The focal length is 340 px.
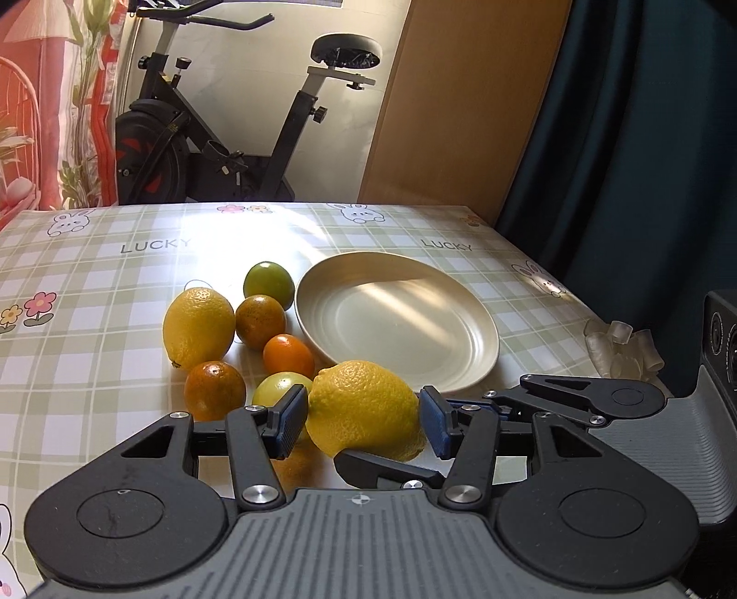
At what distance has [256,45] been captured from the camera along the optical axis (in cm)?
96.2

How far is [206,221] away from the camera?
0.413 m

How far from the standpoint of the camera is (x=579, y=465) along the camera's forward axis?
6.2 cm

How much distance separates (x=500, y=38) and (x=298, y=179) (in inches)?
39.73

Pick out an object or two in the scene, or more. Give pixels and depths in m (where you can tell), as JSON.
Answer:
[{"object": "dark curtain", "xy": [646, 139]}, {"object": "exercise bike", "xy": [190, 117], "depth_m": 0.893}, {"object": "green fruit", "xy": [267, 282], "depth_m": 0.280}, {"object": "empty cream plate", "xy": [473, 369], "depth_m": 0.286}, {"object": "large yellow lemon", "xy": [367, 408], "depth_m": 0.140}, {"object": "green plaid cloth", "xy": [93, 284], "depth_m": 0.271}]

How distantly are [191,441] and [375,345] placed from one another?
0.731 feet

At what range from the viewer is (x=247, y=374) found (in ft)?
0.808

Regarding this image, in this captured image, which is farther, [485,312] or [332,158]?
[332,158]

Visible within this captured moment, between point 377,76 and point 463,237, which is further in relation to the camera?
point 377,76

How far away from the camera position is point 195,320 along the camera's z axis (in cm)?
21.1

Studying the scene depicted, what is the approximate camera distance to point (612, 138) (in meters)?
0.440

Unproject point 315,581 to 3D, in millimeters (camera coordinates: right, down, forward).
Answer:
(-7, 40, 39)

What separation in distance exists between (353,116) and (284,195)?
50.9cm

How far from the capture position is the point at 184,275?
1.041ft

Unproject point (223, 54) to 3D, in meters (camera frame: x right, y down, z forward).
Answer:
(-0.534, -0.993, 0.981)

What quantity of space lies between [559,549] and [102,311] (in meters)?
0.345

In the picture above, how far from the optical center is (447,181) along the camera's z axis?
675 mm

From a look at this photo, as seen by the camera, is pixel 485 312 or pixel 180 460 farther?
pixel 485 312
